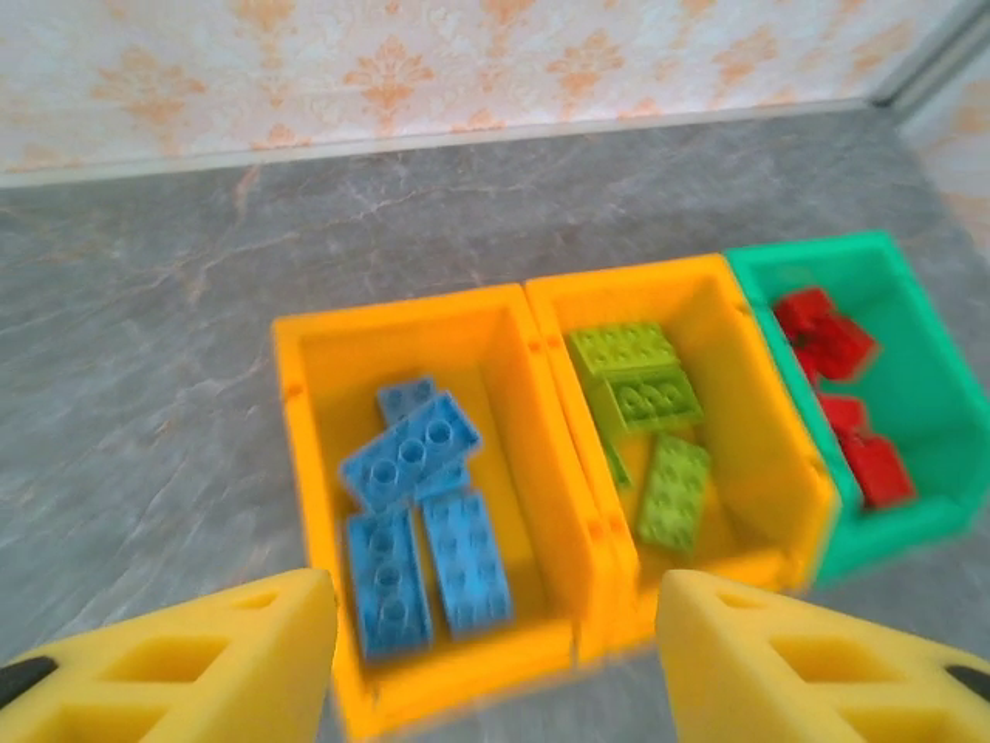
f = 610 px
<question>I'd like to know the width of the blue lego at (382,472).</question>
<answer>1.2 inches</answer>
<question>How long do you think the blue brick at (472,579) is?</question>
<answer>2.5 inches</answer>
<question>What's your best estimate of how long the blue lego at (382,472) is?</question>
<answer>2.6 inches</answer>
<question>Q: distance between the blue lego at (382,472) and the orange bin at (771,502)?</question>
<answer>8.1 inches</answer>
